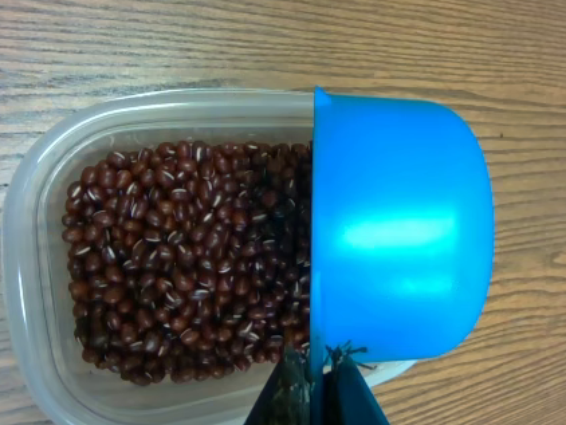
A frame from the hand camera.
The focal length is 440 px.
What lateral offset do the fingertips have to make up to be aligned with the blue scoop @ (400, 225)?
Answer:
right by 1.7 centimeters
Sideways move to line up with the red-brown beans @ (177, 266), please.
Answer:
left by 5.6 centimeters
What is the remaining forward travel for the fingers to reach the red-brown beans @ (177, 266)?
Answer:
6.7 centimeters
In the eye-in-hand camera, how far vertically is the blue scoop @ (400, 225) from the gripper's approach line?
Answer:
up by 2.6 centimeters
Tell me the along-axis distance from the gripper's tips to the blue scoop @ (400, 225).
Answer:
2.2 centimeters
